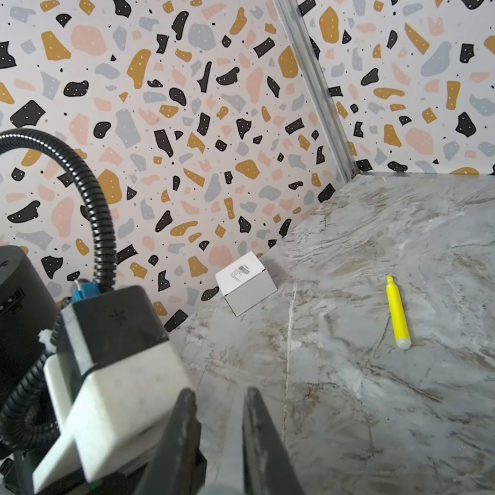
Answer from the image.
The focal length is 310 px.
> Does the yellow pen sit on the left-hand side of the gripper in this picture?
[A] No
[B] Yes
A
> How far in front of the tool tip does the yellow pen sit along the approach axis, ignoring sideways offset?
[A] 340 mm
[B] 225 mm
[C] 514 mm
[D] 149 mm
B
